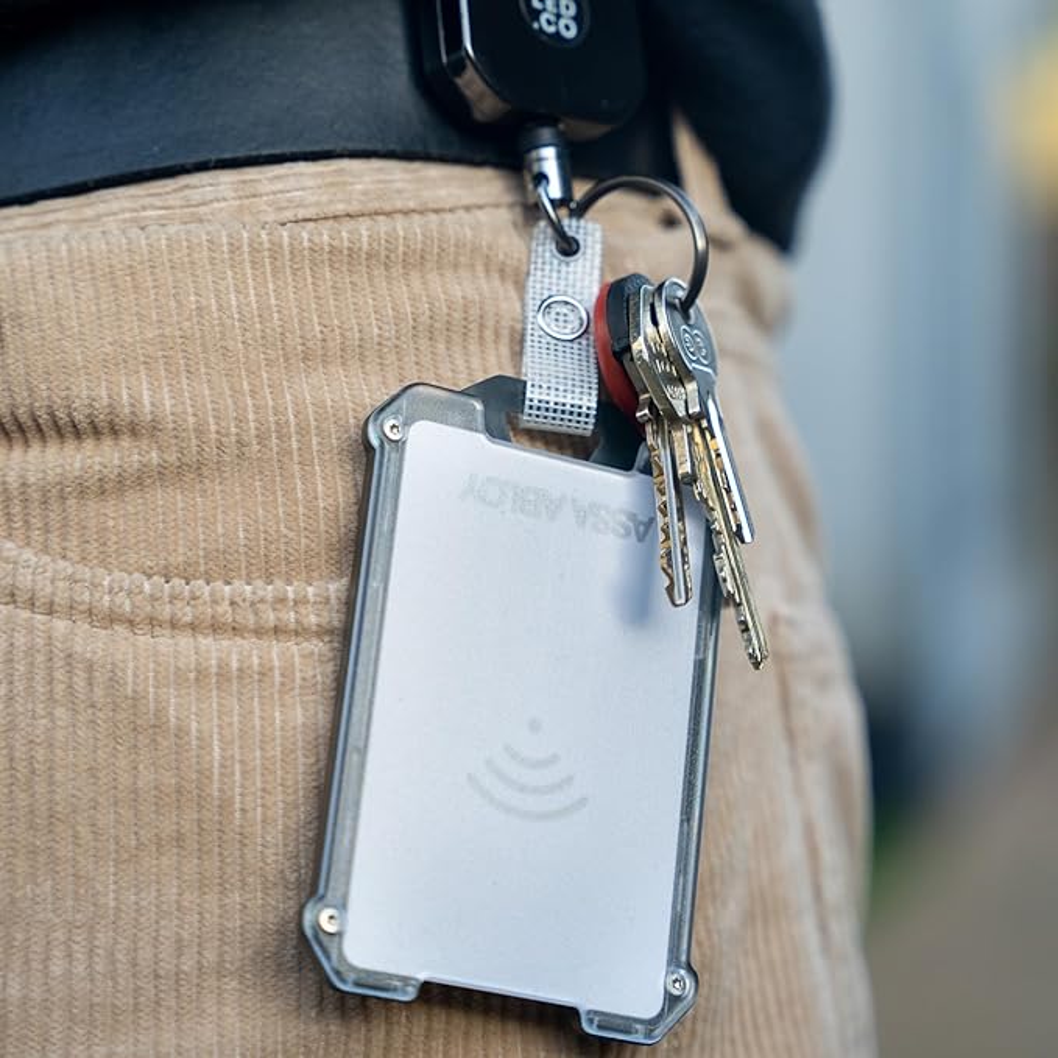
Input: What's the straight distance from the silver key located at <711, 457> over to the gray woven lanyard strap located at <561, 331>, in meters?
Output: 0.031
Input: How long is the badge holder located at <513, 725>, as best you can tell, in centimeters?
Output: 9.2
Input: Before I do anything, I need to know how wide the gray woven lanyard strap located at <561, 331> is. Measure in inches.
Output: 0.4
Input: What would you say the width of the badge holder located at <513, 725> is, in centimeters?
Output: 5.6
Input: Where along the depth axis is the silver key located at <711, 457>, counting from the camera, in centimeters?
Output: 32.8
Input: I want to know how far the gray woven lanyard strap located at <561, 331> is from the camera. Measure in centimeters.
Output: 33.3
